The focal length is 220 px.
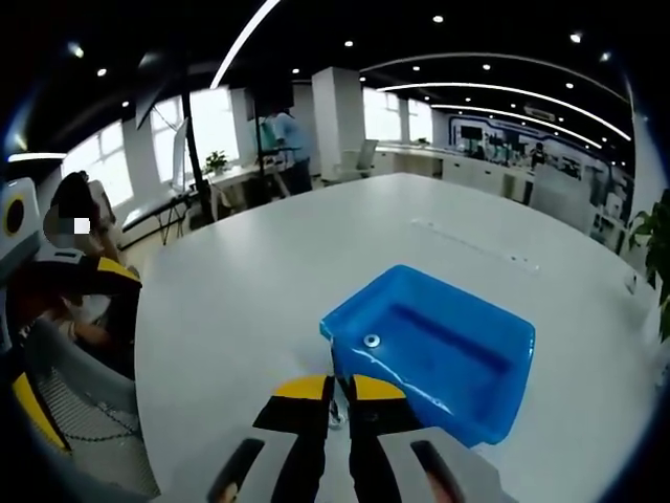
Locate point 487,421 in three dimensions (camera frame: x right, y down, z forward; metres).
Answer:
(0.124, 0.129, 0.119)

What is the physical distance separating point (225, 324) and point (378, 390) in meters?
0.226

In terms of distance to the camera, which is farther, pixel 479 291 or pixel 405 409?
pixel 479 291

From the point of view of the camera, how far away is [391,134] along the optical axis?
4376mm

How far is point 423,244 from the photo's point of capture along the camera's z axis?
0.381 meters

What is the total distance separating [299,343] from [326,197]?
0.554m

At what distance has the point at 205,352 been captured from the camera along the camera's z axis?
0.207 meters

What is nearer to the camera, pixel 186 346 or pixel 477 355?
pixel 477 355

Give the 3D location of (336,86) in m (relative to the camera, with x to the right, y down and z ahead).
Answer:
(-0.018, -2.676, 2.491)

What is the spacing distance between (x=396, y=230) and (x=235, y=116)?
440.4 cm

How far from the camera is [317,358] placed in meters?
0.203

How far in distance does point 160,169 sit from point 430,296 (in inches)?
181.58

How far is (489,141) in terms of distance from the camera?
11.303 feet

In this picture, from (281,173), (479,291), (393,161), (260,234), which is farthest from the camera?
(393,161)

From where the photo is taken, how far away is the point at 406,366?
18.5 cm

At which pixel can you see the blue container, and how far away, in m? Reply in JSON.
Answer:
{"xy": [440, 356], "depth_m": 0.188}

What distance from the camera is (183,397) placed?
0.507 ft

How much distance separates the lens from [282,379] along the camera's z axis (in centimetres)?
18.3
